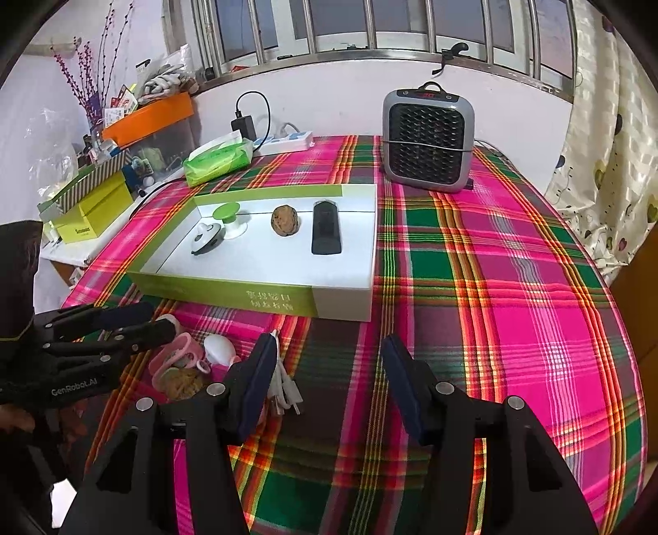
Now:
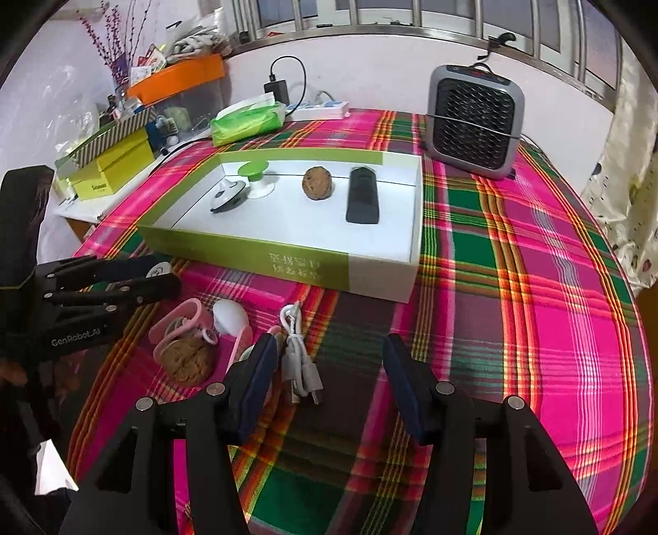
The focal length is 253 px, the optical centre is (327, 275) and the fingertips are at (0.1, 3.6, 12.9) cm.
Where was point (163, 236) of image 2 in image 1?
[151, 281]
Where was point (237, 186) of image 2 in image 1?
[214, 229]
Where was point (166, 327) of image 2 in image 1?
[164, 361]
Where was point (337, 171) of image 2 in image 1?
[302, 206]
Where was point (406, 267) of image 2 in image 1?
[363, 291]
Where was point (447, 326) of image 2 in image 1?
[407, 337]
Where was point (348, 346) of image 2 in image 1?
[321, 364]
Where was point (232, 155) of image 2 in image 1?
[206, 198]
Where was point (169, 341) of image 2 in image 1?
[166, 368]
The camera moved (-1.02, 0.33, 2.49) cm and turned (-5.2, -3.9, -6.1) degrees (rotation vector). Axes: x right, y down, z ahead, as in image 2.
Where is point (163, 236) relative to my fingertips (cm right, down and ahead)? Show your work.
Same point in image 1: (151, 281)
Lens distortion: too large to triangulate
Depth by eye ≈ 18.4 cm
Right of the camera ≈ -14.1 cm
Down from the camera ≈ -3.4 cm
From the fingertips = (right, down, depth) − fingertips = (-14.1, -3.4, 18.4) − (0.1, 3.6, 12.9) = (-14.2, -7.0, 5.5) cm
Is that point where the fingertips would close? no
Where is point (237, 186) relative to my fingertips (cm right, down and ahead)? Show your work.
Same point in image 1: (214, 229)
Lens distortion: too large to triangulate
Depth by eye ≈ 22.8 cm
Right of the camera ≈ -8.9 cm
Down from the camera ≈ -8.9 cm
From the fingertips = (right, down, depth) − fingertips = (-8.9, -8.9, 22.8) − (0.1, 3.6, 12.9) = (-9.0, -12.5, 9.9) cm
Is that point where the fingertips would close? no
